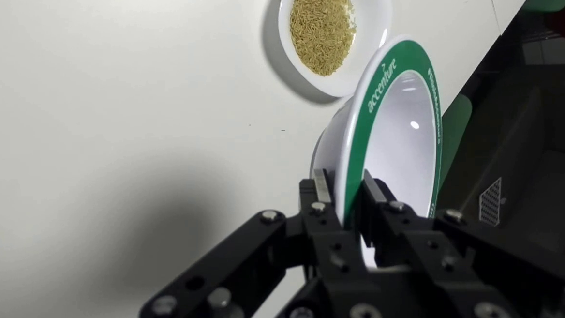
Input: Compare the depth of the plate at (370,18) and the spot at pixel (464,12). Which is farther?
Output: the spot at pixel (464,12)
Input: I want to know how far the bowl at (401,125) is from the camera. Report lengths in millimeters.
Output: 234 mm
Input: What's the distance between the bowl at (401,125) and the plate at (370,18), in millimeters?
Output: 390 mm
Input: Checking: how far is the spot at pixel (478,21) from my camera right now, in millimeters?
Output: 758 mm
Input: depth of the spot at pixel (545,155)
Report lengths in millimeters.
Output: 2006 mm
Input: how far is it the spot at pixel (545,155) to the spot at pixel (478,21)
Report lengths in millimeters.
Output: 1704 mm
